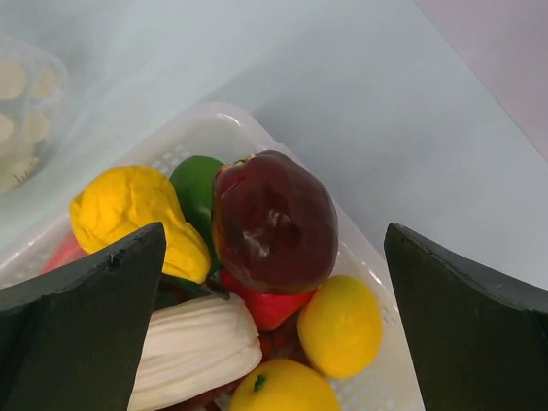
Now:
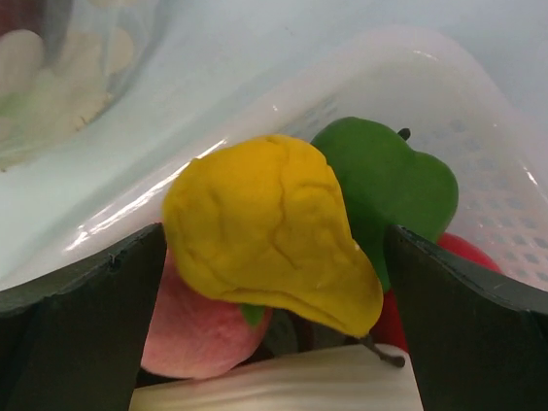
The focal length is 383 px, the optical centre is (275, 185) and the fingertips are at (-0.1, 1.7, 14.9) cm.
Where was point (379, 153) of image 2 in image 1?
[207, 173]
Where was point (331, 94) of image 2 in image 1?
[177, 141]
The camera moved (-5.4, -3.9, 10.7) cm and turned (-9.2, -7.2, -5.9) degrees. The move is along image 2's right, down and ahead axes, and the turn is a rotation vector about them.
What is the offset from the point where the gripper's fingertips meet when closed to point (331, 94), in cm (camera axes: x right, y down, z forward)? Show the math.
Same point in image 1: (177, 141)
Lens distortion: small
Corrected for the turn = (177, 141) rotated by (9.2, 7.2, 5.9) degrees = (233, 71)
Parallax in x = 233 - 331 = -98 px
Pixels from centre = 233 - 275 = -42 px
Depth = (focal length * move right - pixels from centre * move ahead) / parallax = (383 * (-5.4) - (-42) * 10.7) / (-98) = (-2068.2 - (-449.4)) / (-98) = -1618.8 / (-98) = 16.5 cm
Right of the camera = (x - centre x) * depth / focal length = (331 - 275) * 16.5 / 383 = 2.4 cm
Down from the camera = (y - centre y) * depth / focal length = (94 - 185) * 16.5 / 383 = -3.9 cm
From the fingertips = (right, down, depth) - fingertips = (2.4, -3.9, 16.5) - (-0.1, 1.7, 14.9) = (2.5, -5.6, 1.6) cm
Would the fingertips close on that exact spot? no
